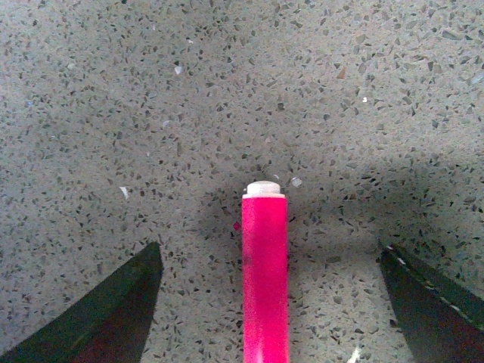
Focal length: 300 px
- Tell me if the tool tip is pointed at the pink pen @ (265, 208) with no more than 3 cm of miss.
1: No
2: Yes
- 2
- How deep is the pink pen @ (265, 208) relative to the fingertips, in the gripper's pointing direction?
- 0.7 cm.
